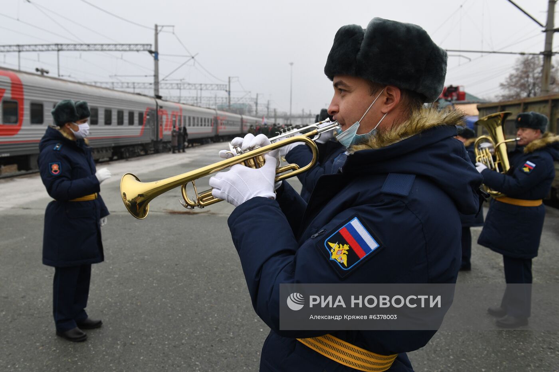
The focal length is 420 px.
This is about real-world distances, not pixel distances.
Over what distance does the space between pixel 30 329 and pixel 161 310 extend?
1.09 meters

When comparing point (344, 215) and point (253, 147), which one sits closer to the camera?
point (344, 215)

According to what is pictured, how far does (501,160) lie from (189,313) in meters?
3.61

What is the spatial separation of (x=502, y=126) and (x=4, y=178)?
42.2ft

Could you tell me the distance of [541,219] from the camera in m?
3.93

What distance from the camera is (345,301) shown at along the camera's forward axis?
1.25 meters

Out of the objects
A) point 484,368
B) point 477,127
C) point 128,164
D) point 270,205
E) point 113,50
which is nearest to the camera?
point 270,205

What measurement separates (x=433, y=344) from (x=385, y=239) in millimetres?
2827

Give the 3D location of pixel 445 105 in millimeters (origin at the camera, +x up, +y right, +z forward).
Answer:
(300, 619, 1555)

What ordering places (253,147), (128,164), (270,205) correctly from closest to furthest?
(270,205) → (253,147) → (128,164)

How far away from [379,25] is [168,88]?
2184 inches

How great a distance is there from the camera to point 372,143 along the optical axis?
1387 mm

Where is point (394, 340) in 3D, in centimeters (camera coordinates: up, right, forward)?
(-48, 36, 130)

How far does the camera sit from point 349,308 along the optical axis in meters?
1.29

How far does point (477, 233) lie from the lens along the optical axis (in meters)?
7.08

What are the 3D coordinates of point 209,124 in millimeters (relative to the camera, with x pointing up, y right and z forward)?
(5051, -5756, 34156)

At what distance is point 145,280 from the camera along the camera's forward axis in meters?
4.69

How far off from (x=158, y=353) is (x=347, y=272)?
8.55ft

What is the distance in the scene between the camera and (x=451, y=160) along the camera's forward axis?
129 centimetres

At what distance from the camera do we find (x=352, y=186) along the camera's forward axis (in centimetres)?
136

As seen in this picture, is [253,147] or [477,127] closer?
[253,147]

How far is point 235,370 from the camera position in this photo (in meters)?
3.08

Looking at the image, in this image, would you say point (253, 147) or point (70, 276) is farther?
point (70, 276)
